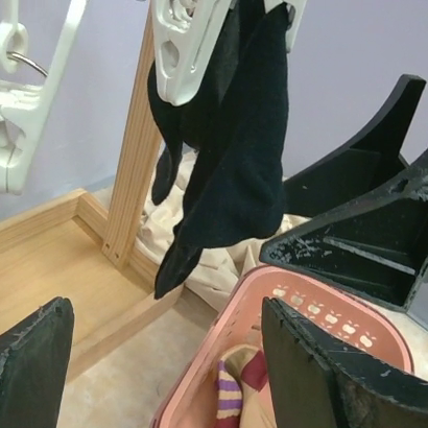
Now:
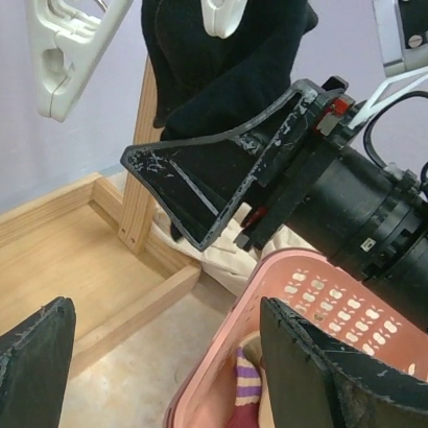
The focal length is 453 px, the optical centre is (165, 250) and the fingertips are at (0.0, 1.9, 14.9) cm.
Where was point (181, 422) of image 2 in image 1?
out of view
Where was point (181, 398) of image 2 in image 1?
[165, 410]
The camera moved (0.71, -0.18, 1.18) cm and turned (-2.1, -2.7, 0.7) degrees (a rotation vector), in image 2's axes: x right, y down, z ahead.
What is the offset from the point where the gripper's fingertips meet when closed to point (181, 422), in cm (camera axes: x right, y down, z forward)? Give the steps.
Same point in image 1: out of view, so can't triangulate
Estimated depth ≈ 35.7 cm
Right of the camera = (x - centre x) × depth / focal length = (181 - 165) × 35.7 / 453 = 1.3 cm
Down from the camera = (y - centre y) × depth / focal length = (422 - 250) × 35.7 / 453 = 13.6 cm
Offset = (right, down, depth) - fingertips = (1.3, 13.6, 35.7) - (0.0, 1.9, 14.9) = (1.3, 11.7, 20.8) cm
Between the fingers? no
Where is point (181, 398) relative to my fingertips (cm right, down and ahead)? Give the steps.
Same point in image 1: (165, 410)
Lens distortion: small
Corrected for the turn = (165, 410) rotated by (2.1, 2.7, -0.7) degrees = (188, 392)
Disparity in x = 188 - 181 = 7 px, too small to triangulate
Estimated depth ≈ 37.2 cm
Right of the camera = (x - centre x) × depth / focal length = (181 - 165) × 37.2 / 453 = 1.3 cm
Down from the camera = (y - centre y) × depth / focal length = (398 - 250) × 37.2 / 453 = 12.2 cm
Offset = (right, down, depth) - fingertips = (1.3, 12.2, 37.2) - (0.0, 1.9, 14.9) = (1.3, 10.3, 22.3) cm
Between the fingers? no
